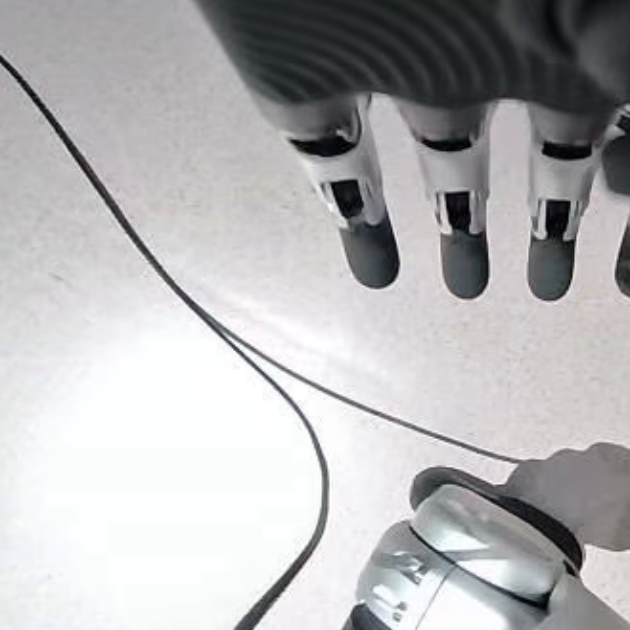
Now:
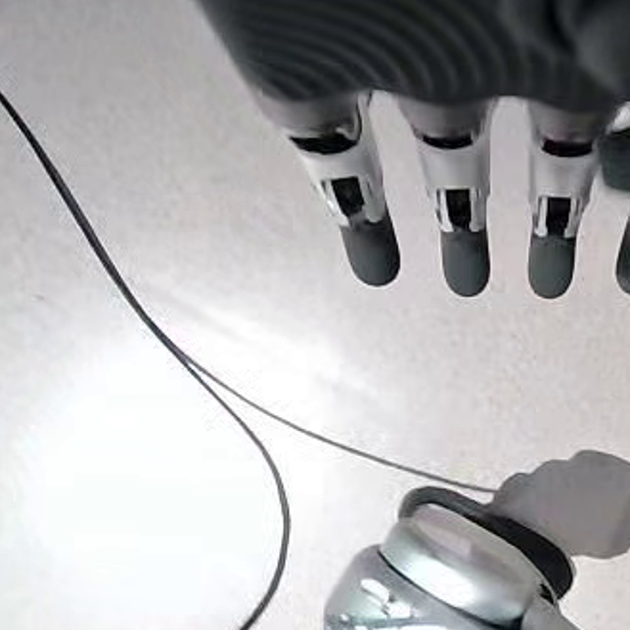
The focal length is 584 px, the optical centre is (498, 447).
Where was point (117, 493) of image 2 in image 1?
[134, 471]
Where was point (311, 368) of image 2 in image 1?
[325, 349]
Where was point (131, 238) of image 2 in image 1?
[147, 219]
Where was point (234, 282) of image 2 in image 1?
[249, 263]
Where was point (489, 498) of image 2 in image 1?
[502, 479]
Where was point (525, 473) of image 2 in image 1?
[537, 460]
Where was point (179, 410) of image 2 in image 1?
[195, 390]
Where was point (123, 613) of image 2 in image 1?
[139, 591]
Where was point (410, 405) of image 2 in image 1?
[424, 386]
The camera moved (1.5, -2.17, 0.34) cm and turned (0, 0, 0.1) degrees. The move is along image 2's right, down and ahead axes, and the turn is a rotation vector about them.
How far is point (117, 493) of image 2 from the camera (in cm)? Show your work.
In image 1: (134, 471)
Lens distortion: too large to triangulate
Depth ≈ 62.2 cm
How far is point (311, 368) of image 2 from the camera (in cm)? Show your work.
In image 1: (325, 349)
Lens distortion: small
With the camera's turn undone = (325, 349) rotated by (0, 0, -0.1) degrees = (325, 349)
Shift in y = 349 - 368 = -19 px
Pixels from centre = 349 - 447 = -98 px
Depth = (focal length × move down - pixels from centre × move ahead) / shift = (584 × (-2.17) - (-98) × 0.34) / (-19) = (-1267.28 - (-33.32)) / (-19) = -1233.96 / (-19) = 64.9 cm
